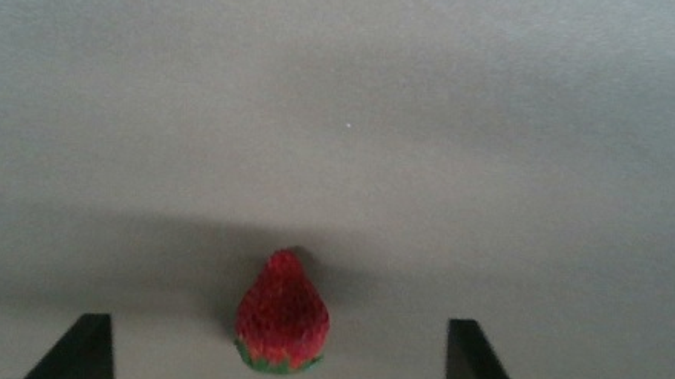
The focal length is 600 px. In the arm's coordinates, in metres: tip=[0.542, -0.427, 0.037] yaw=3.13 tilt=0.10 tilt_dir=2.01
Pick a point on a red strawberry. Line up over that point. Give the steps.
Red strawberry: pixel (284, 321)
Going straight down, the gripper lands at: (281, 317)
Gap right in the picture ≈ 0.000 m
Gap up in the picture ≈ -0.001 m
Picture right, in the arm's axes = (cos(yaw), sin(yaw)) = (cos(3.13), sin(3.13)) = (-1.000, 0.012)
Picture up, in the arm's axes = (-sin(yaw), cos(yaw)) = (-0.012, -1.000)
Move = gap right × picture right + gap up × picture up = 0.000 × (-1.000, 0.012) + (-0.001) × (-0.012, -1.000) = (0.000, 0.001) m
Target = tip + move = (0.542, -0.427) + (0.000, 0.001) = (0.542, -0.426) m
Distance to move = √(0.000² + 0.001²) = 0.001 m
Lined up to begin with (within 0.02 m)? 0.001 < 0.02, so yes
